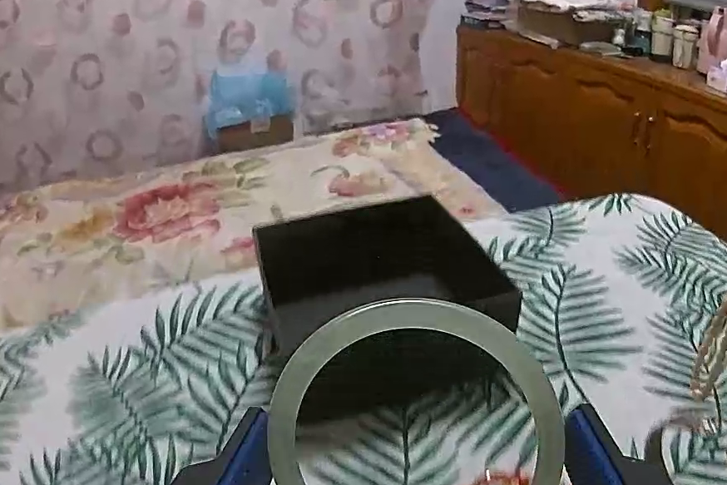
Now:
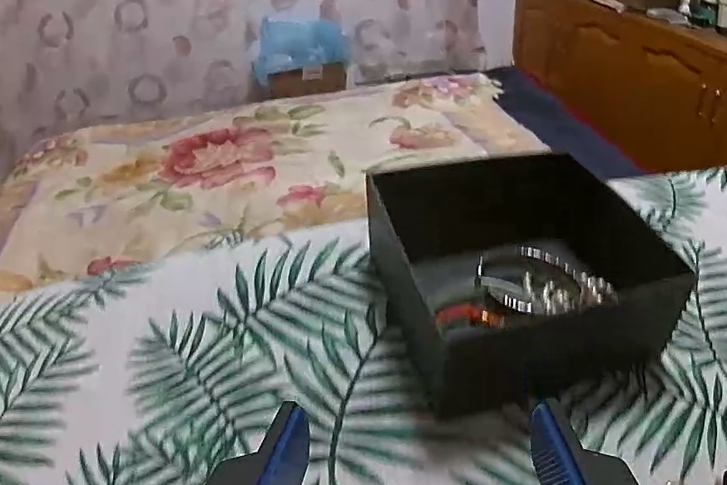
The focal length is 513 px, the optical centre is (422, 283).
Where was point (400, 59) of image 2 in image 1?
[344, 107]
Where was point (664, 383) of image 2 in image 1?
[508, 391]
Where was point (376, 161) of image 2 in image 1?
[313, 210]
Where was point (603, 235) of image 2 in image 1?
[458, 265]
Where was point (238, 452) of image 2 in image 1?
[148, 453]
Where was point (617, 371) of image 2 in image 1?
[464, 383]
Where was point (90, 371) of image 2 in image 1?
[40, 395]
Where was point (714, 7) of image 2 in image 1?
[648, 34]
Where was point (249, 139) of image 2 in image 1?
[197, 194]
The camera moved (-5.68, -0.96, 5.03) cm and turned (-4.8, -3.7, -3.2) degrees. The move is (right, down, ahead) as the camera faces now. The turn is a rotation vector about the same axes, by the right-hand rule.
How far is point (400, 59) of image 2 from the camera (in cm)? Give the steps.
In image 1: (344, 107)
Lens distortion: too large to triangulate
Estimated depth ≈ 201.8 cm
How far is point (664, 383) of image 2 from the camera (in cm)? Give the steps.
In image 1: (508, 391)
Lens distortion: too large to triangulate
Estimated depth ≈ 23.4 cm
